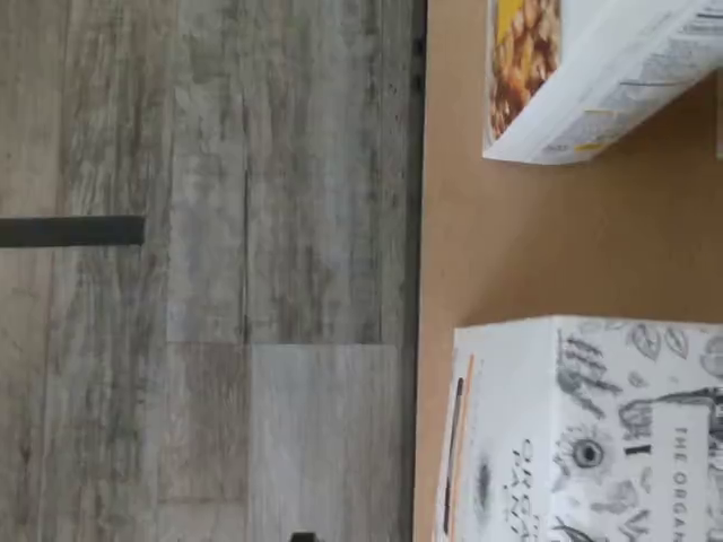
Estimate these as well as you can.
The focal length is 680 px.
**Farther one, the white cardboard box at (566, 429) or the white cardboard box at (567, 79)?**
As for the white cardboard box at (566, 429) and the white cardboard box at (567, 79), the farther away is the white cardboard box at (567, 79).

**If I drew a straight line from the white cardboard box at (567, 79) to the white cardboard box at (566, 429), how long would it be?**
The direct distance between the white cardboard box at (567, 79) and the white cardboard box at (566, 429) works out to 0.135 m.

